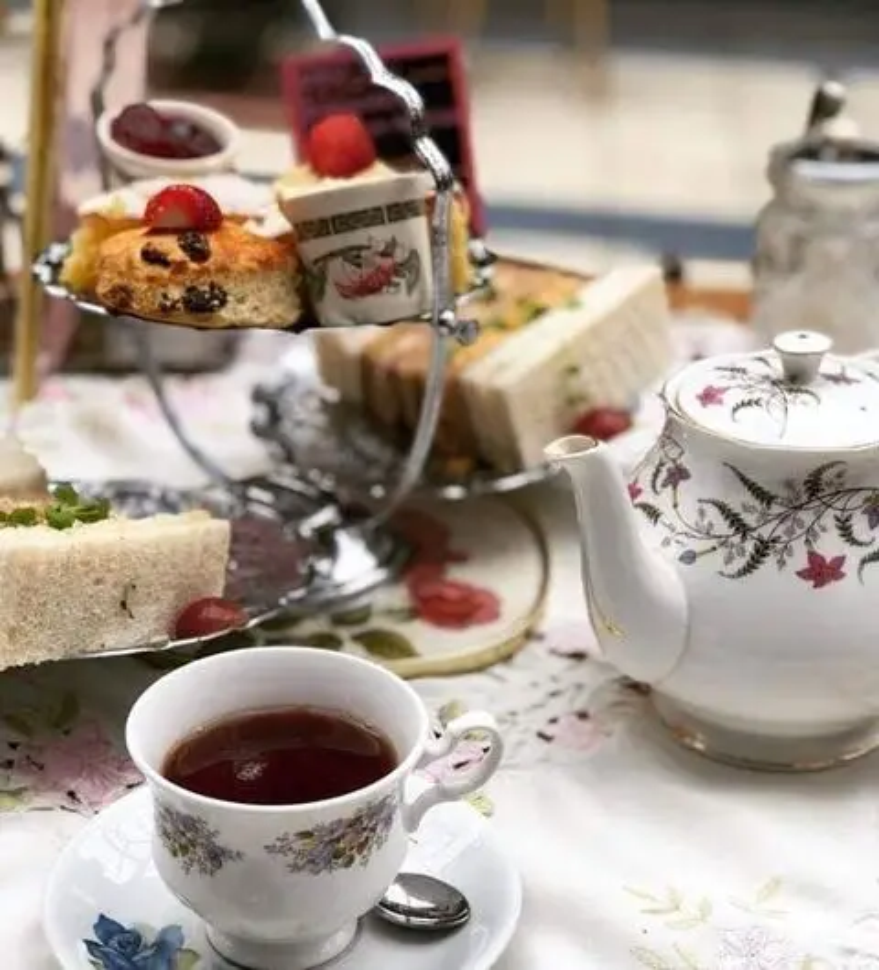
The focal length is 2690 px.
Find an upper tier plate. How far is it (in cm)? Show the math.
Pixel: (61, 291)
Opposite edges: (46, 291), (486, 284)
Size in the image = √((486 − 46)² + (291 − 284)²) = 440 px
Actual size ≈ 15.6 cm
Depth = focal length × actual size / size in the image = 2690 × 15.6 / 440 = 95.4 cm
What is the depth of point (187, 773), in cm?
77.2
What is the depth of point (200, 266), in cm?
88.8
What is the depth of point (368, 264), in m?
0.908
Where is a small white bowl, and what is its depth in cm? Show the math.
Pixel: (173, 165)
Opposite edges: (101, 147), (240, 138)
Size in the image = √((240 − 101)² + (147 − 138)²) = 139 px
Actual size ≈ 5.0 cm
Depth = focal length × actual size / size in the image = 2690 × 5.0 / 139 = 96.8 cm
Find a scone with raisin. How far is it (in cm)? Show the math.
Pixel: (198, 268)
Opposite edges: (99, 251), (297, 286)
Size in the image = √((297 − 99)² + (286 − 251)²) = 201 px
Actual size ≈ 6.7 cm
Depth = focal length × actual size / size in the image = 2690 × 6.7 / 201 = 89.7 cm
